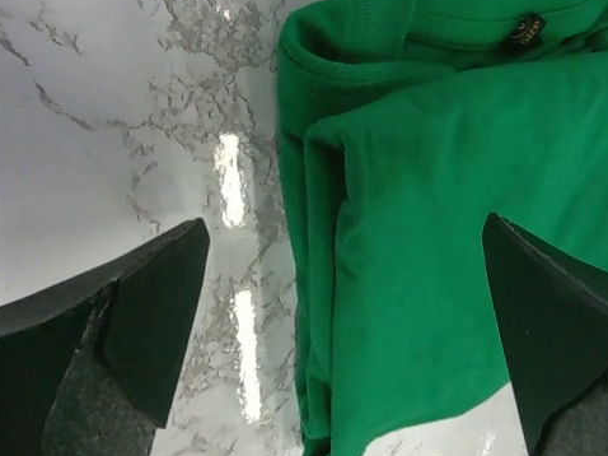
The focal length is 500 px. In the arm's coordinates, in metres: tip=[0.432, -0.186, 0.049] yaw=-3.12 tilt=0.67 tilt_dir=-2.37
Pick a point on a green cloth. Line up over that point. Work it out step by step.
Green cloth: at (424, 126)
Spot straight below the gripper: (342, 228)
Offset right in the picture: about 0.027 m
Offset up in the picture: about 0.028 m
Picture right, in the arm's axes = (cos(yaw), sin(yaw)) = (cos(-3.12), sin(-3.12)) = (-1.000, -0.022)
Picture up, in the arm's axes = (-sin(yaw), cos(yaw)) = (0.022, -1.000)
Move = offset right * picture right + offset up * picture up = 0.027 * (-1.000, -0.022) + 0.028 * (0.022, -1.000) = (-0.026, -0.029) m
Goal = tip + move = (0.432, -0.186) + (-0.026, -0.029) = (0.406, -0.215) m
Distance to move = sqrt((-0.026)^2 + (-0.029)^2) = 0.039 m
Lined up before moving (within 0.02 m)? 0.039 >= 0.02, so no
